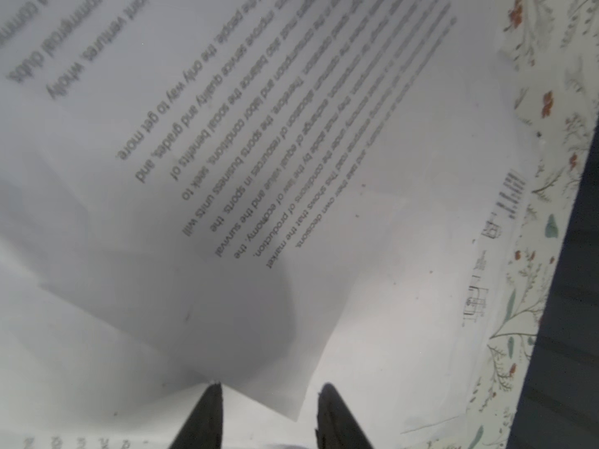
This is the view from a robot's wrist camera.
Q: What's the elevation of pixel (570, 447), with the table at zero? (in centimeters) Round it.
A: 3 cm
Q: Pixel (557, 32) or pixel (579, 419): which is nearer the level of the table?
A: pixel (557, 32)
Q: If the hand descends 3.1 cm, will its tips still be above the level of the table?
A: no
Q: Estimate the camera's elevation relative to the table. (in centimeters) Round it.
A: 9 cm
